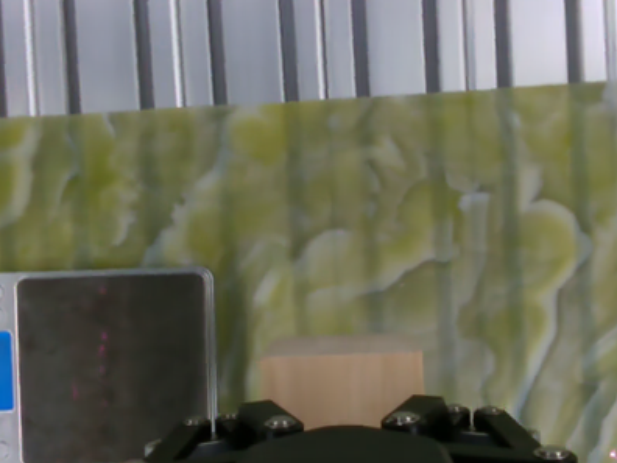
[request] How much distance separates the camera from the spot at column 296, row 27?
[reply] From the lens, the spot at column 296, row 27 is about 394 mm away.
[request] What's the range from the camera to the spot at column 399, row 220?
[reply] From the lens, the spot at column 399, row 220 is about 392 mm away.
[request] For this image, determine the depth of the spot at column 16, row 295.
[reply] The camera sees the spot at column 16, row 295 at a depth of 382 mm.
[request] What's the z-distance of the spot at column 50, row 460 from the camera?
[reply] In this image, the depth of the spot at column 50, row 460 is roughly 384 mm.
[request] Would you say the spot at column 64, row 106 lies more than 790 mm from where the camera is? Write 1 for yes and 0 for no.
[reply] 0
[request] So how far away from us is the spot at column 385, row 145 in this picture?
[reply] The estimated depth of the spot at column 385, row 145 from the camera is 392 mm.
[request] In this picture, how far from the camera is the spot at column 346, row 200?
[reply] In this image, the depth of the spot at column 346, row 200 is roughly 393 mm.
